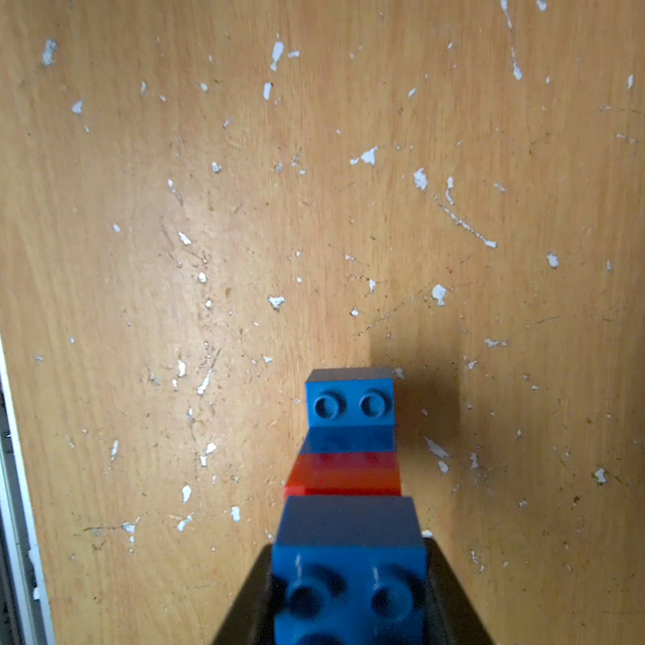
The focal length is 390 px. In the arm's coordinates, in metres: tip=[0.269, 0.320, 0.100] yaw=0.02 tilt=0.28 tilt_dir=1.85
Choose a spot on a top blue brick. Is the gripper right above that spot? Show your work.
Top blue brick: at (350, 395)
Going straight down, the gripper lands at: (338, 563)
Error right in the picture ≈ 0.001 m
Error up in the picture ≈ 0.027 m
Picture right, in the arm's axes = (cos(yaw), sin(yaw)) = (cos(0.02), sin(0.02)) = (1.000, 0.020)
Picture up, in the arm's axes = (-sin(yaw), cos(yaw)) = (-0.020, 1.000)
Move = error right × picture right + error up × picture up = 0.001 × (1.000, 0.020) + 0.027 × (-0.020, 1.000) = (0.000, 0.027) m
Goal = tip + move = (0.269, 0.320) + (0.000, 0.027) = (0.269, 0.347) m
Length of the move = √(0.000² + 0.027²) = 0.027 m
Lined up (within 0.02 m)? 0.027 ≥ 0.02, so no
